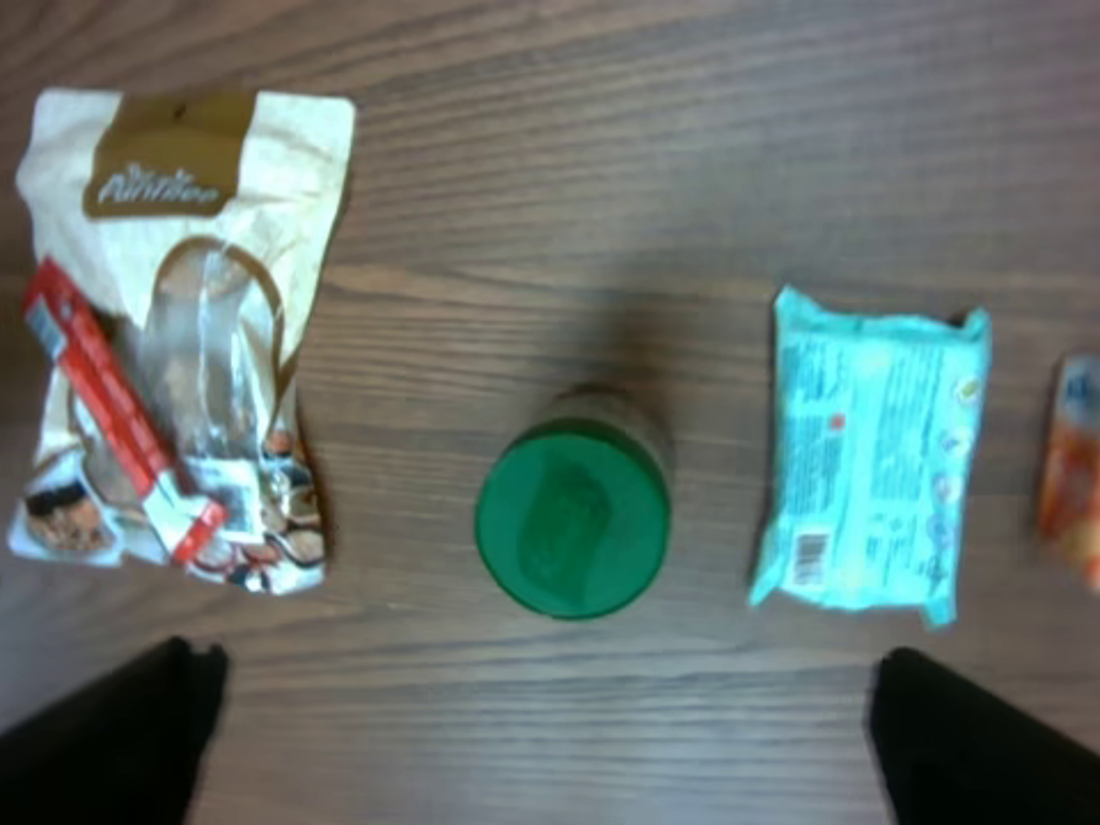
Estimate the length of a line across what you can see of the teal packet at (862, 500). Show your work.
Real size ≈ 12.2 cm
Edges: (850, 610), (884, 316)
Size in pixels = √((884 - 850)² + (610 - 316)²) = 296 px
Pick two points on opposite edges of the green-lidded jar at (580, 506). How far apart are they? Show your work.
Real size ≈ 6.5 cm
Edges: (515, 440), (652, 578)
Size in pixels = √((652 - 515)² + (578 - 440)²) = 194 px
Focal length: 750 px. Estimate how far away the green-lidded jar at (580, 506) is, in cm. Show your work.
Distance = focal length × real size / size in pixels = 750 × 6.5 / 194 = 25.1 cm
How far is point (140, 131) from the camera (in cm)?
32.4
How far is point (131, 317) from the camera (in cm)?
33.2
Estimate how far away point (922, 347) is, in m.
0.27
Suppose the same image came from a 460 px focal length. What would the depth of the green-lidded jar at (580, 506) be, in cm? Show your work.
Distance = focal length × real size / size in pixels = 460 × 6.5 / 194 = 15.4 cm
